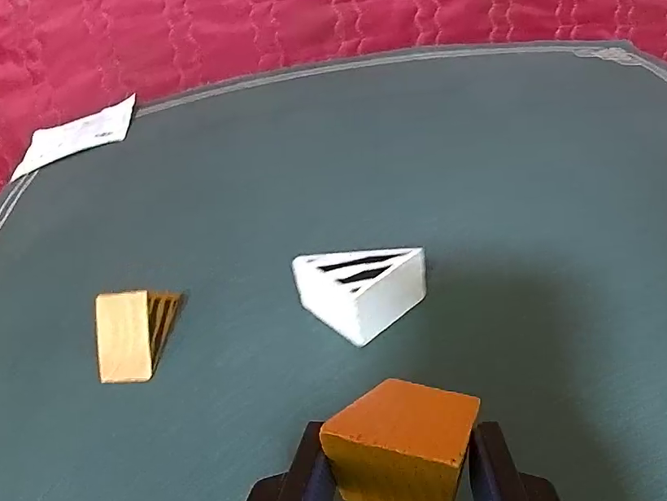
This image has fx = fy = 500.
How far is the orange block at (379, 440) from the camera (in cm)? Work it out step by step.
Real size ≈ 3.0 cm
Edges: (322, 426), (462, 462)
Size in pixels = √((462 − 322)² + (462 − 426)²) = 145 px
Depth = focal length × real size ÷ size in pixels = 500 × 3.0 ÷ 145 = 10.3 cm
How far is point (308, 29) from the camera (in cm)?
52.5
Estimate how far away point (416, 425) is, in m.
0.107
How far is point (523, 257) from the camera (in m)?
0.256
